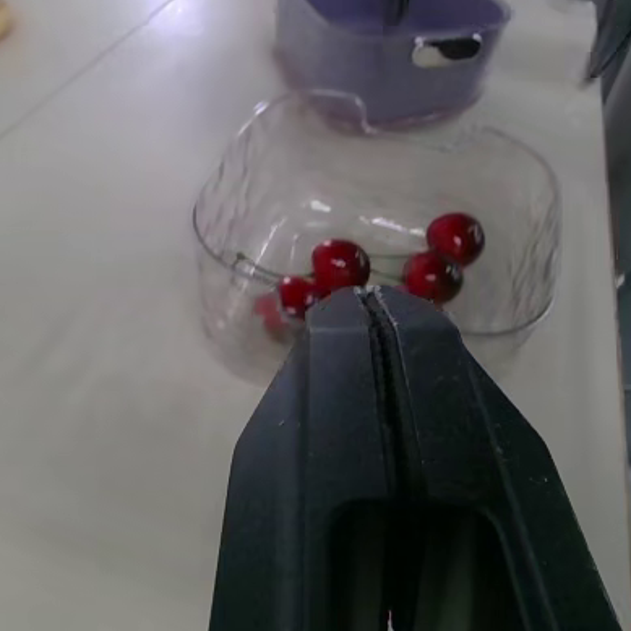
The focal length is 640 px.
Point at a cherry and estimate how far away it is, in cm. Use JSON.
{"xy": [455, 236], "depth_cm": 34.8}
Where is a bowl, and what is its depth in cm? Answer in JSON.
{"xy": [378, 198], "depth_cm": 39.5}
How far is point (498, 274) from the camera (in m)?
0.358
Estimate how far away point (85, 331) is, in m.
0.303
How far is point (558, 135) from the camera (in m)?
0.474
